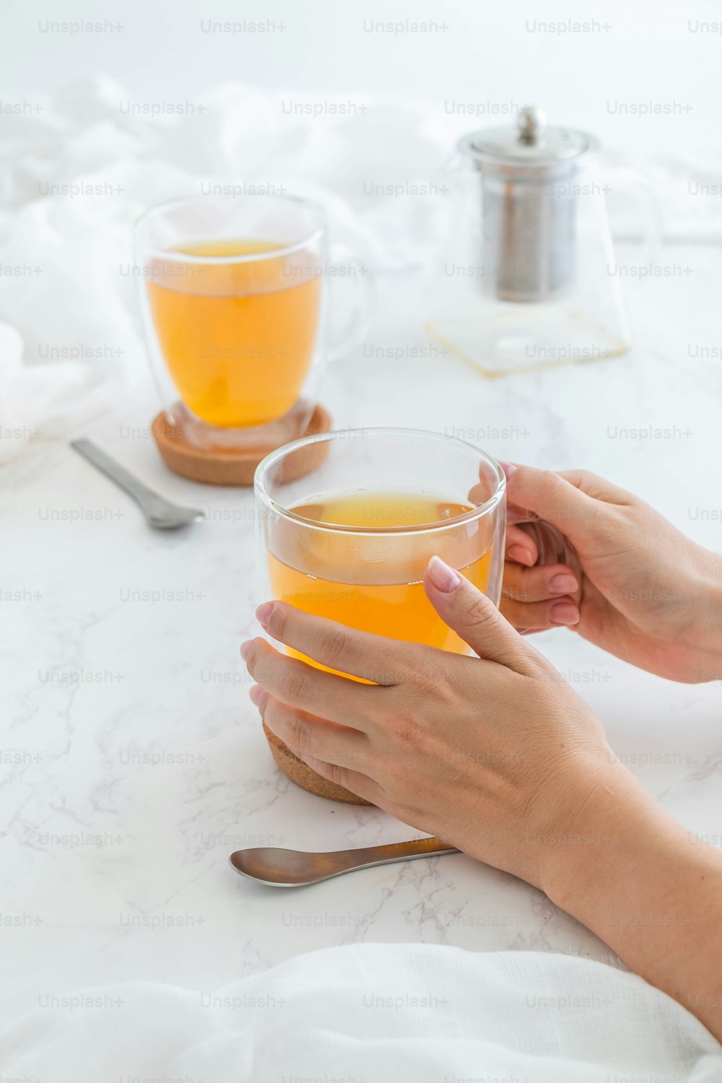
Between the teapot metal lid and the stainless steel spoon at 326,862, the greater distance from the camera belongs to the teapot metal lid.
The depth of the round wooden coaster at 234,459 is 83.0 centimeters.
The image puts the glass teapot at a depth of 93.4 centimeters.
Along the camera's viewing axis, the clear glass mug at 375,536 is 58.4 centimeters out.
Comparing the spot at pixel 576,832 and the spot at pixel 567,422, the smaller distance from the camera belongs to the spot at pixel 576,832.
The camera sees the spot at pixel 694,343 at a depth of 97.7 centimeters.
The scene depth at the spot at pixel 19,409 is 85.8 centimeters.
